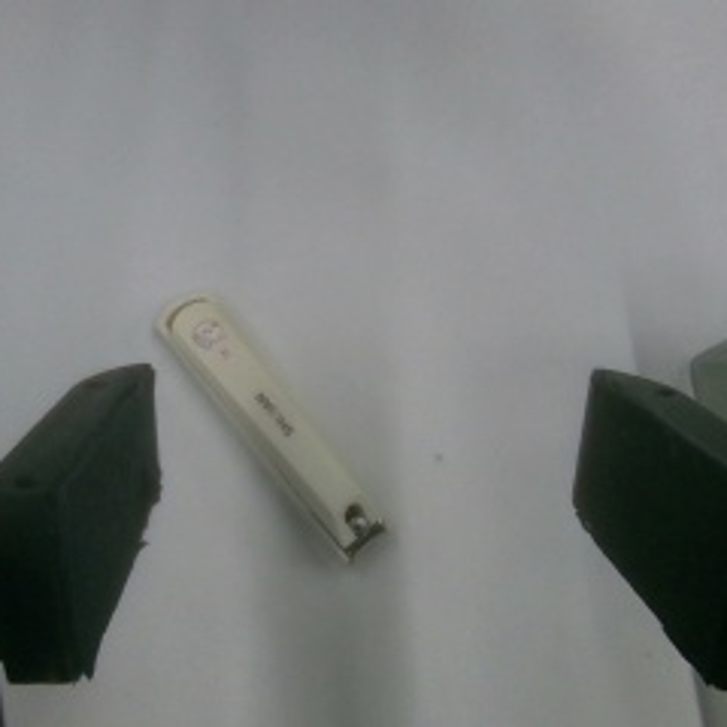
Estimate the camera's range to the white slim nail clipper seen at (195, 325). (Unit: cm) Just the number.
16
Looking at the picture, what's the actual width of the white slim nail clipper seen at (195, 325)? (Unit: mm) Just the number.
13
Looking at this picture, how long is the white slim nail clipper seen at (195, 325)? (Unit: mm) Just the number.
70
